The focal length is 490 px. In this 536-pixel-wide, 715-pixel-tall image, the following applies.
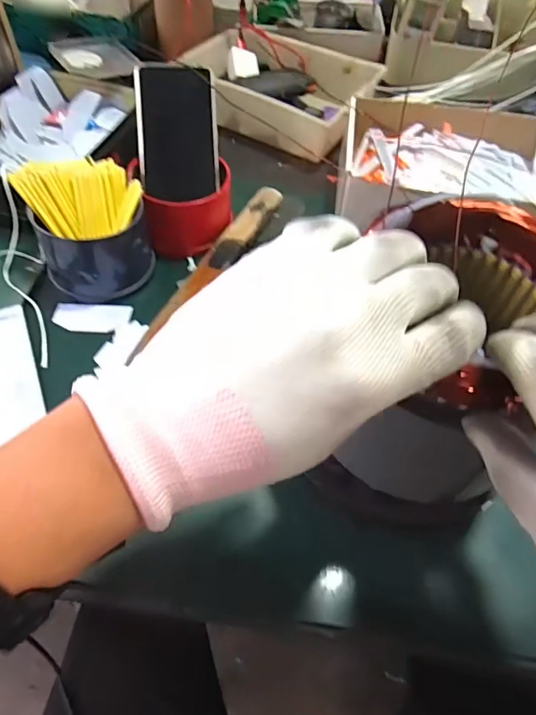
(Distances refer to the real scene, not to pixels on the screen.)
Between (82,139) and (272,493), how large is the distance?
47.0 centimetres

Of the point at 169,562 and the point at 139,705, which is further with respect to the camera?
the point at 139,705

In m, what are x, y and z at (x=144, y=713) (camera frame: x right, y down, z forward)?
(-0.115, 0.330, 0.454)

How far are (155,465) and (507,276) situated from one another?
251 millimetres

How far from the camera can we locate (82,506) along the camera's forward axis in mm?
165

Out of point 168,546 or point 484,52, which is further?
point 484,52

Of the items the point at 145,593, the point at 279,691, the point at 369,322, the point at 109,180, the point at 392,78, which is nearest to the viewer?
the point at 369,322

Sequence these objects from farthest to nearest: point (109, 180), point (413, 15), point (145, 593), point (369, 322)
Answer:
point (413, 15) > point (109, 180) > point (145, 593) > point (369, 322)

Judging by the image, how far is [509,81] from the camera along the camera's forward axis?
0.725 m

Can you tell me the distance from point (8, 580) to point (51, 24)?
834 mm

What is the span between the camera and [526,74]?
2.336 feet

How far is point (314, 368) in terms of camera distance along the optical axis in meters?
0.172

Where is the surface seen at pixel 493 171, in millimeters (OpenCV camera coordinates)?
(255, -210, 555)

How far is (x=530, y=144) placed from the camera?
0.573 metres

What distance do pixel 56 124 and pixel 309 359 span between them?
571 millimetres

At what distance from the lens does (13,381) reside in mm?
409

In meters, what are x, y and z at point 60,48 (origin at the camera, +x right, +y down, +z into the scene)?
(-0.287, -0.428, 0.679)

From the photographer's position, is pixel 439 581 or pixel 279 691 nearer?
pixel 439 581

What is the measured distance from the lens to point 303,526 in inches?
14.01

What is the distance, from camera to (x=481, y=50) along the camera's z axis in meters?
0.703

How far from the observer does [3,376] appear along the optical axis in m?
0.410

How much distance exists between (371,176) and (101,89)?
13.91 inches

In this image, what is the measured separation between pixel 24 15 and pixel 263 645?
1129 mm
